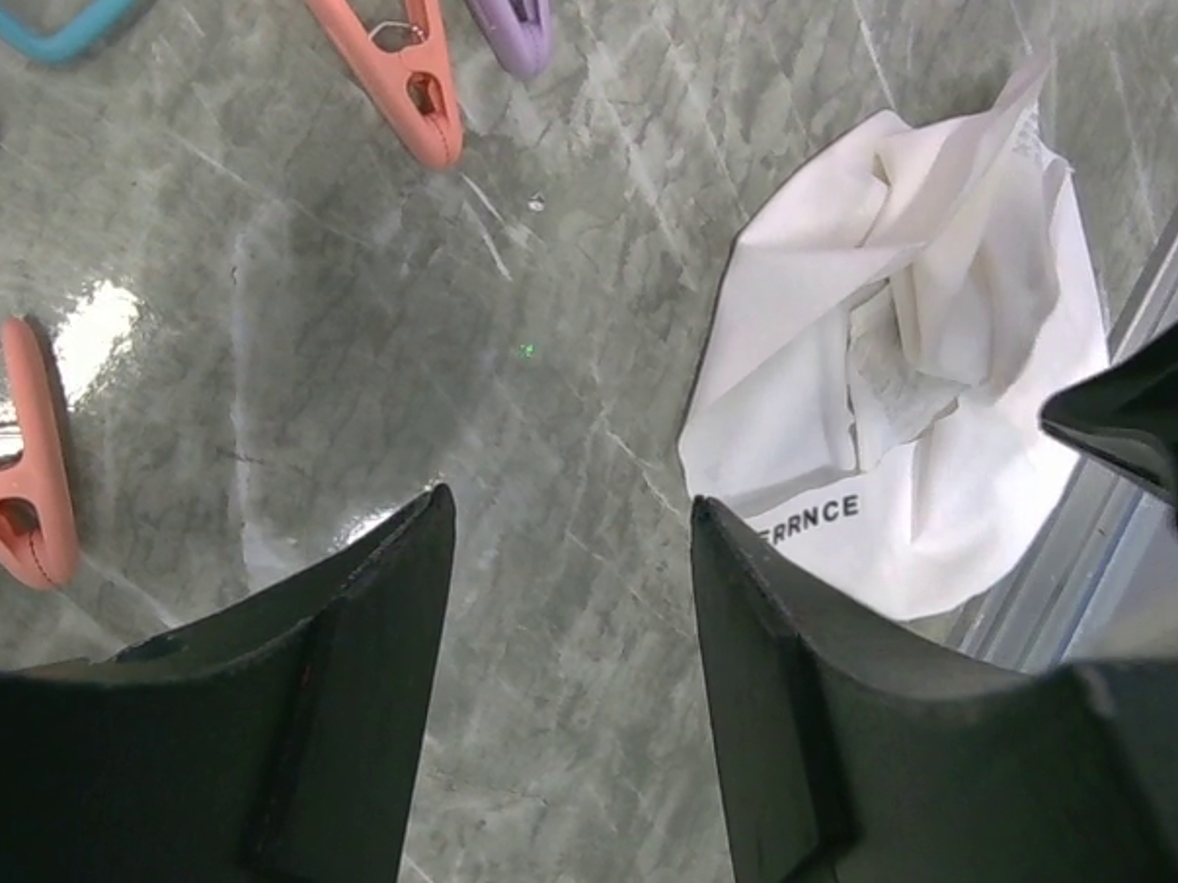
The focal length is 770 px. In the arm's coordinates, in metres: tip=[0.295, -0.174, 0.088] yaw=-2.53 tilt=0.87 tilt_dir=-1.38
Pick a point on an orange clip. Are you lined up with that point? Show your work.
Orange clip: pixel (400, 88)
Going straight down, the gripper lands at: (462, 451)
Error right in the picture ~ -0.020 m
Error up in the picture ~ 0.093 m
Picture right, in the arm's axes = (cos(yaw), sin(yaw)) = (cos(-2.53), sin(-2.53)) = (-0.819, -0.574)
Picture up, in the arm's axes = (-sin(yaw), cos(yaw)) = (0.574, -0.819)
Move = error right * picture right + error up * picture up = -0.020 * (-0.819, -0.574) + 0.093 * (0.574, -0.819) = (0.070, -0.065) m
Goal = tip + move = (0.295, -0.174) + (0.070, -0.065) = (0.365, -0.239) m
Distance to move = sqrt(0.070**2 + (-0.065)**2) = 0.096 m
Lined up (within 0.02 m)? 0.096 >= 0.02, so no
